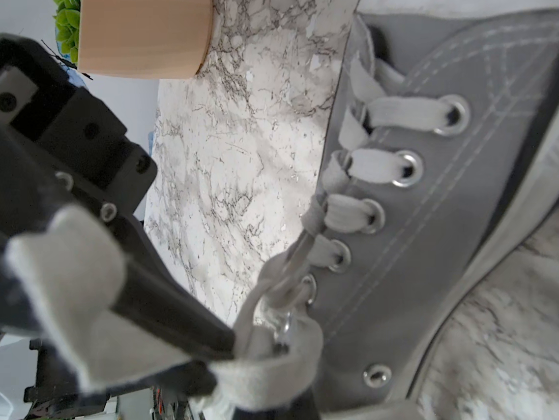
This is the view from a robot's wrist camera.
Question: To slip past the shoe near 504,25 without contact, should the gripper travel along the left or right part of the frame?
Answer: Left

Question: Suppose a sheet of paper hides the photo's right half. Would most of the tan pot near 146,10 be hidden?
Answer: No

